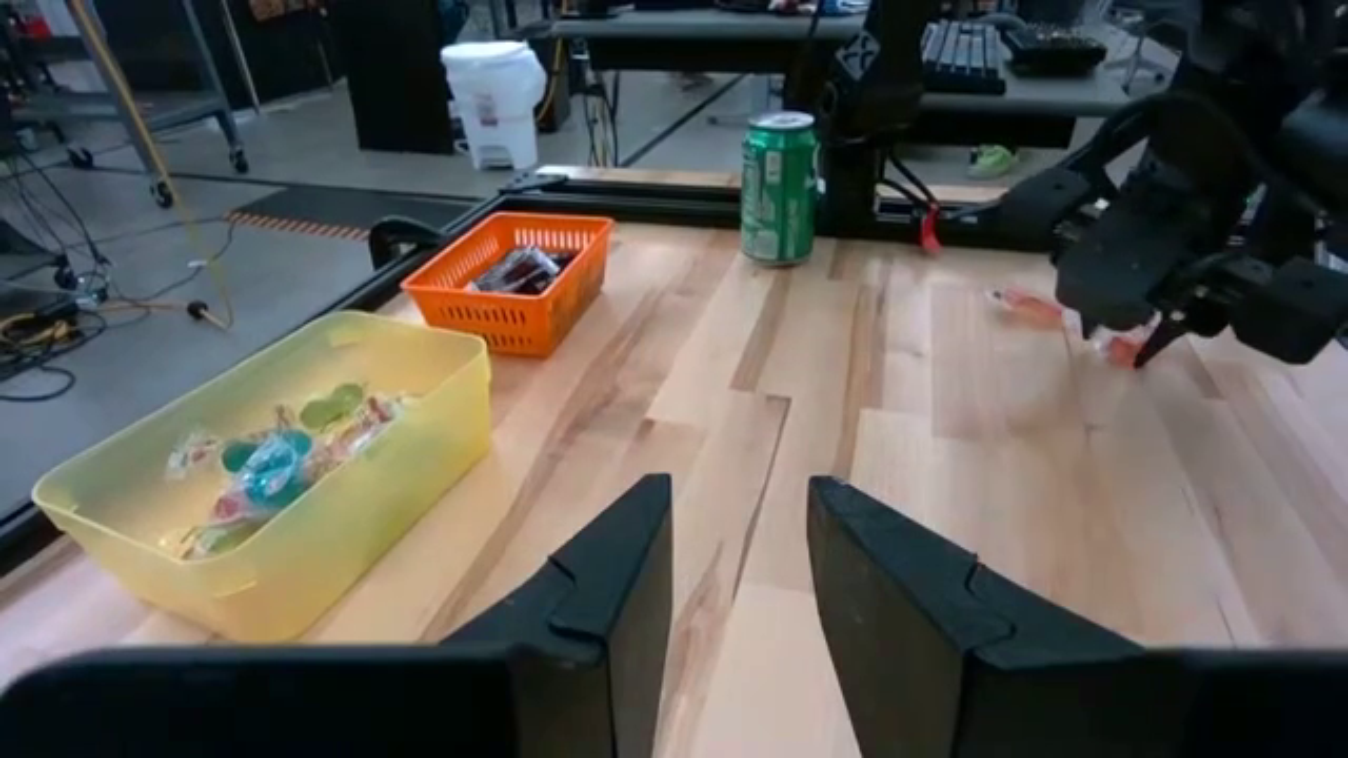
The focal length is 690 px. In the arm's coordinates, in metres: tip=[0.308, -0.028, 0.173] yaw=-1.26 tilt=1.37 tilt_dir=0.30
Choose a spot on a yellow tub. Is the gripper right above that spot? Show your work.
Yellow tub: at (274, 464)
Where the gripper would land: below the image
Error right in the image ≈ -0.218 m
Error up in the image ≈ 0.193 m
Image right, in the arm's axes = (cos(yaw), sin(yaw)) = (cos(-1.26), sin(-1.26)) = (0.306, -0.952)
Image up, in the arm's axes = (-sin(yaw), cos(yaw)) = (0.952, 0.306)
Move = error right · image right + error up · image up = -0.218 · (0.306, -0.952) + 0.193 · (0.952, 0.306) = (0.117, 0.267) m
Goal = tip + move = (0.308, -0.028) + (0.117, 0.267) = (0.425, 0.239) m
Length of the move = √(0.117² + 0.267²) = 0.292 m
Lined up (within 0.02 m)? 0.292 ≥ 0.02, so no
